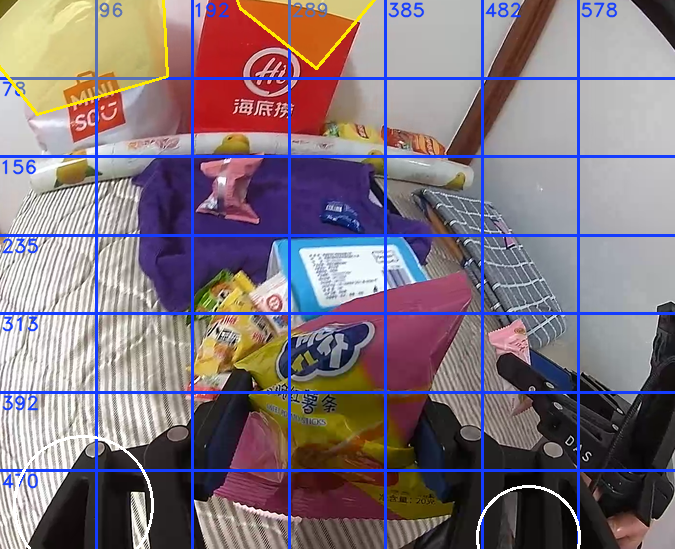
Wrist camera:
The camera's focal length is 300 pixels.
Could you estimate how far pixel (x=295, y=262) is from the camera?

10.3 inches

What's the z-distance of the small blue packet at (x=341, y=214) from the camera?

15.7 inches

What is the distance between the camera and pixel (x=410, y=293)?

3.8 inches

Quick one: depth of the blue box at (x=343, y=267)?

10.9 inches

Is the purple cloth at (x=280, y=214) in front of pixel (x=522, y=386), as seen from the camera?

no

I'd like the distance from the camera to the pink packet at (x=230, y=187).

12.5 inches

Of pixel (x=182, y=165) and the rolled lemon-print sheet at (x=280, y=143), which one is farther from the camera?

the rolled lemon-print sheet at (x=280, y=143)

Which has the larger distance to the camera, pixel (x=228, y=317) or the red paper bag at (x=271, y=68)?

the red paper bag at (x=271, y=68)

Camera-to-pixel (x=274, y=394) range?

3.6 inches

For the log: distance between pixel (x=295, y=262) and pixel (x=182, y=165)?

9.8 inches

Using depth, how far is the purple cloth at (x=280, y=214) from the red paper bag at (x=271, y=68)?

9.1 inches

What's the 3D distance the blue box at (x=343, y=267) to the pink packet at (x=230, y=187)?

6.5 inches

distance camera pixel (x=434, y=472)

2.6 inches

